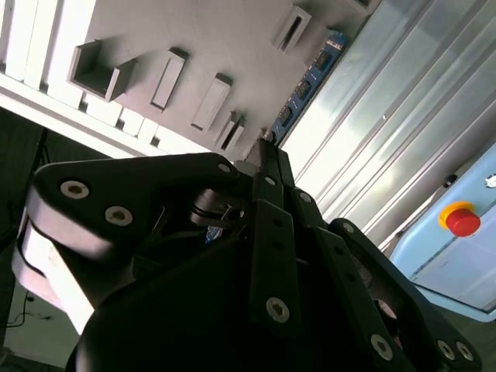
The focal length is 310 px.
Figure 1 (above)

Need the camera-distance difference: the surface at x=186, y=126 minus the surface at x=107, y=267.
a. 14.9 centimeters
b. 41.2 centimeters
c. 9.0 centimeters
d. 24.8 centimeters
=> d
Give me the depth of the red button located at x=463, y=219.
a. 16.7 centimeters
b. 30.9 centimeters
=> b
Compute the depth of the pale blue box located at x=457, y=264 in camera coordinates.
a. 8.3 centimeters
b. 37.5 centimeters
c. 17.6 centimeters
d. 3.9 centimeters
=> b
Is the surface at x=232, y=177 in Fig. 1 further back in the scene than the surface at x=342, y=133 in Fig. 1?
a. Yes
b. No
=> b
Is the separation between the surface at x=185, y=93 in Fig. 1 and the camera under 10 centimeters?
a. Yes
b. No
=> b
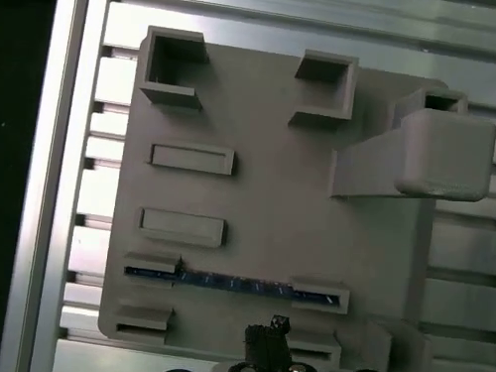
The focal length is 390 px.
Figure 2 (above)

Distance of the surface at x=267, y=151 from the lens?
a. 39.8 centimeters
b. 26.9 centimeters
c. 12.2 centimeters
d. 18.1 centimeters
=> b
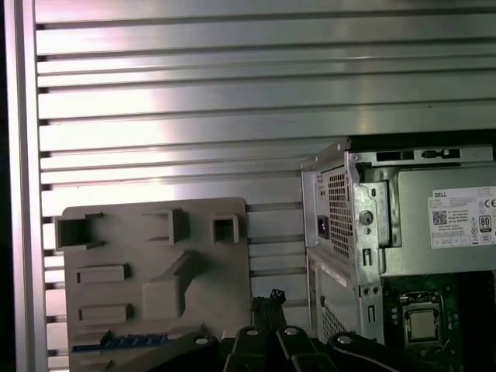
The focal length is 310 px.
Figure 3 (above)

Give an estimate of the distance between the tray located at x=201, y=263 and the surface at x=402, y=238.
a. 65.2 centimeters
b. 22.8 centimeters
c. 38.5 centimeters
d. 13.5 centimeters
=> b
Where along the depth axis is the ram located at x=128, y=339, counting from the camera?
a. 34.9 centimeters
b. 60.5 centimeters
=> a
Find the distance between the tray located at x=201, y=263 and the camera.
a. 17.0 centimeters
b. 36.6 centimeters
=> b
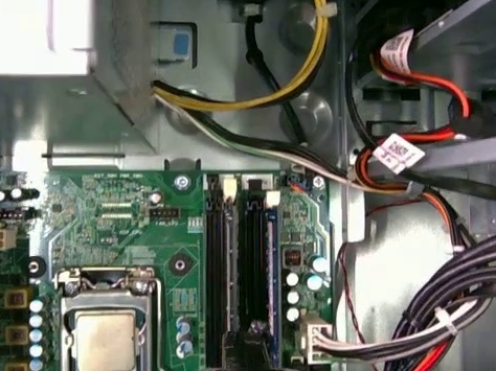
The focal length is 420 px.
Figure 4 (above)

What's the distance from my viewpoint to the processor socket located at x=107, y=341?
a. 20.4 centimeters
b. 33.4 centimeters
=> a
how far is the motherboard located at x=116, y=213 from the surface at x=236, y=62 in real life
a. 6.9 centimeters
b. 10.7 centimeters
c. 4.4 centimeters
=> b
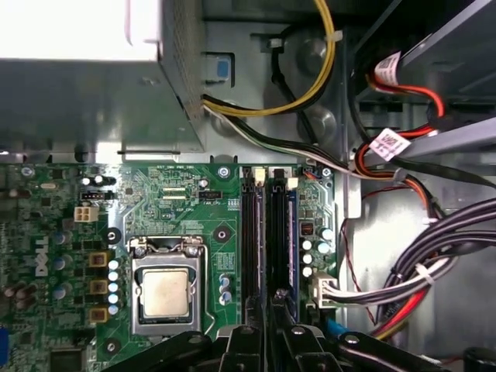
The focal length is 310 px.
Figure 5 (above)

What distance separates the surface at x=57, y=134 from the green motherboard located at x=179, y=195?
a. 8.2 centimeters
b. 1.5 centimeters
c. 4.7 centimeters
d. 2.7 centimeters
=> a
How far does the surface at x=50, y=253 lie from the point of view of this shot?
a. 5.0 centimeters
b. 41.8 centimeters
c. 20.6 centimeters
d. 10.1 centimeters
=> c
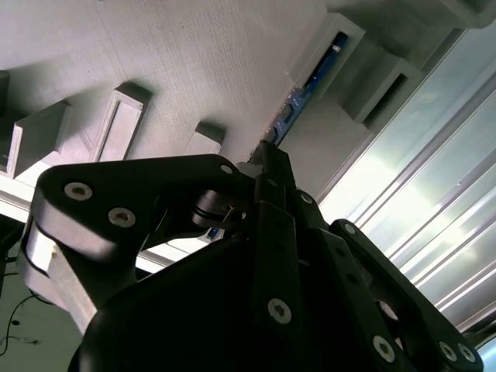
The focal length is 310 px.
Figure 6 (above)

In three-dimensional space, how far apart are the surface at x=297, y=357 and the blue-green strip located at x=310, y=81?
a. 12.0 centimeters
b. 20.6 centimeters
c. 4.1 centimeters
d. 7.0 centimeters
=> a
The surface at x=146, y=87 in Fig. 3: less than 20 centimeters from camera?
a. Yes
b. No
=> b
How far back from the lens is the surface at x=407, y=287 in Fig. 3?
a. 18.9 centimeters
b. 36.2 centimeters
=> b
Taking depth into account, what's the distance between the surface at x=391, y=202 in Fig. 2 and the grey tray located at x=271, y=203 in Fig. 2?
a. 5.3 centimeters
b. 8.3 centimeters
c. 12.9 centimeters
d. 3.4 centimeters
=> b
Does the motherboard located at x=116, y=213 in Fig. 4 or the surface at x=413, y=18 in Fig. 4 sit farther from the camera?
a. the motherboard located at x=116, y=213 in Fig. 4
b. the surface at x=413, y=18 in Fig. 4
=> a
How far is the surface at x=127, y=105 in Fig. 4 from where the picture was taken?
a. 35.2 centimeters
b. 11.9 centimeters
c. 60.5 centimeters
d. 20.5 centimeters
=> b
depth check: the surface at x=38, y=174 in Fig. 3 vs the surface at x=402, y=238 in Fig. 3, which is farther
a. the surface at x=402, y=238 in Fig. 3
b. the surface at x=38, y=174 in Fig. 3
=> b
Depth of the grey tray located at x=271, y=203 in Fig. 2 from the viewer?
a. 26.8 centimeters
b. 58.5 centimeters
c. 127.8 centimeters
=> a
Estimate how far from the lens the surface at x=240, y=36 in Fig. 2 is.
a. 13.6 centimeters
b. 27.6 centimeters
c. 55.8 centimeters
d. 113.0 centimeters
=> b
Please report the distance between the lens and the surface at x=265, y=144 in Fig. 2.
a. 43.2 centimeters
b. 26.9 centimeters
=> b
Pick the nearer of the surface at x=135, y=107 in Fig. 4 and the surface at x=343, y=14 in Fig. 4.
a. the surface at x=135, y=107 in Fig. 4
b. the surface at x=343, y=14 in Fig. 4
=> a
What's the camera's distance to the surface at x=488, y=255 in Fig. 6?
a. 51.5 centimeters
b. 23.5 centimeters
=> b
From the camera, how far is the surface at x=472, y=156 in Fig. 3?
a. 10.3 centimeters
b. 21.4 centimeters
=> b
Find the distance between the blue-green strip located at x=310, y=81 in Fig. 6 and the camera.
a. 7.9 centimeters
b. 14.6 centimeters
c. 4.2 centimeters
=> b
